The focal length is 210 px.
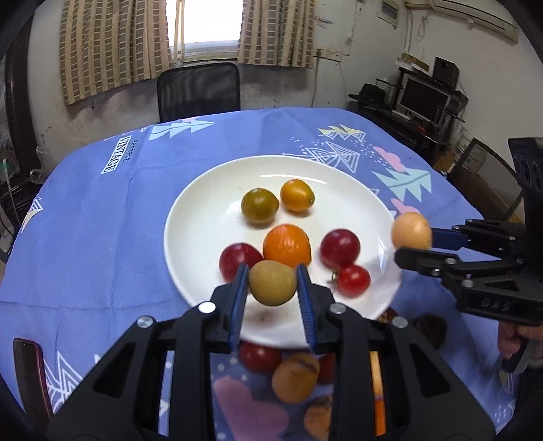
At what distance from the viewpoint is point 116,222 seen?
22.3cm

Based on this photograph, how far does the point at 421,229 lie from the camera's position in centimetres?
13.0

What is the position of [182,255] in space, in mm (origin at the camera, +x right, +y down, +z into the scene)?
(-83, 38, 181)

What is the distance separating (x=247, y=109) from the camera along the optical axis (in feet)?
4.084

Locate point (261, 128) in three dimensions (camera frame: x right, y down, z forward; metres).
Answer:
(-0.022, -0.200, 0.447)

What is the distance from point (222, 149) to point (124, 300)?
303 mm

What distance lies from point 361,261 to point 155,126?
53.7 centimetres

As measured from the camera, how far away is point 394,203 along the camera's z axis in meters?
0.297

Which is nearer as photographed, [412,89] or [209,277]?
[209,277]

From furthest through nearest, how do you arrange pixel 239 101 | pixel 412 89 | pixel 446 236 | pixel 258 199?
1. pixel 412 89
2. pixel 239 101
3. pixel 258 199
4. pixel 446 236

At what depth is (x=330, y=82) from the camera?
1.256 metres

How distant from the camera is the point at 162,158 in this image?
0.338m

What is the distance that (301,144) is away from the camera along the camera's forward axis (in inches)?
16.15

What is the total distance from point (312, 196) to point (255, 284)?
15.3 cm

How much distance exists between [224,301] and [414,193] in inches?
15.23

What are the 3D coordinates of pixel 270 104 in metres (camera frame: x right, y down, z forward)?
(-0.002, -0.751, 1.267)

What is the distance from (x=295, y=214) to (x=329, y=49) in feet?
4.815

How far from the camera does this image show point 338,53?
110.3cm

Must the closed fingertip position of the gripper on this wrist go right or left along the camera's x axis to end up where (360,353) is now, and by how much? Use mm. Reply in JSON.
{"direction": "right", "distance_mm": 29}

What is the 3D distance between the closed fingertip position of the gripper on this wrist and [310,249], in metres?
0.059

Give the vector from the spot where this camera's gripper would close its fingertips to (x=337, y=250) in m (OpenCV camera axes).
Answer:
(0.061, -0.003, 0.052)

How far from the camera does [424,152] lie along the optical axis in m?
1.015

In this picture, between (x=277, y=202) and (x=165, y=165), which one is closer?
(x=277, y=202)

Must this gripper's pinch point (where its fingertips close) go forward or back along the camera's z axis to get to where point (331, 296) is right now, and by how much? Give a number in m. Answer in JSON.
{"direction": "back", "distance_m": 0.042}

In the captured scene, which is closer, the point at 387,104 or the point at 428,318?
the point at 428,318

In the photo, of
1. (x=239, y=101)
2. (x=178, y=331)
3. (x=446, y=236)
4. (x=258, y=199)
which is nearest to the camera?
(x=178, y=331)

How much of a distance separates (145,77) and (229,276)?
1.105 meters
